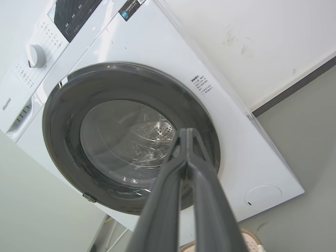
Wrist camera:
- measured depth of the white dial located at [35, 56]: 43.9 centimeters
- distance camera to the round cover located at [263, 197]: 55.0 centimeters
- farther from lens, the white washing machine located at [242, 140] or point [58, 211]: point [58, 211]
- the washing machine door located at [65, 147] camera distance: 53.9 centimeters
